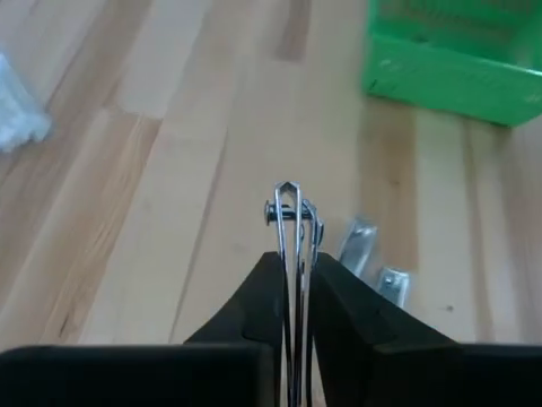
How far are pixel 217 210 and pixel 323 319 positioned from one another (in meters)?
0.152

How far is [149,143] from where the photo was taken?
24.0cm

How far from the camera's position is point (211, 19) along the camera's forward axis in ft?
0.989

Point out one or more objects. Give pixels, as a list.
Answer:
- thin metal clipper [289, 215]

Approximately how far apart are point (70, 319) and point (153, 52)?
19.8 cm

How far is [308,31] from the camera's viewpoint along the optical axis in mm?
308

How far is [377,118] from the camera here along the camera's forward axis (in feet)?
0.892

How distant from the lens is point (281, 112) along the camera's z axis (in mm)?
264

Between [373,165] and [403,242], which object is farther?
[373,165]

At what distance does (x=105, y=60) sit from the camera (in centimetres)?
26.9

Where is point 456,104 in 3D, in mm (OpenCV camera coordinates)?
(136, -72, 269)

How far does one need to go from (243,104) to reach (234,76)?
0.028 m

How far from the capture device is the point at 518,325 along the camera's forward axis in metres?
0.212

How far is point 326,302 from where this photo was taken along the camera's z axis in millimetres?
78

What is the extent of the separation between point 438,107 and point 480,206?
81 millimetres

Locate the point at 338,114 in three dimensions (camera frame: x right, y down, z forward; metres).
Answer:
(0.049, -0.065, 0.270)

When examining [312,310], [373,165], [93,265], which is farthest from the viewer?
[373,165]

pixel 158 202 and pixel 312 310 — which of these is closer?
pixel 312 310
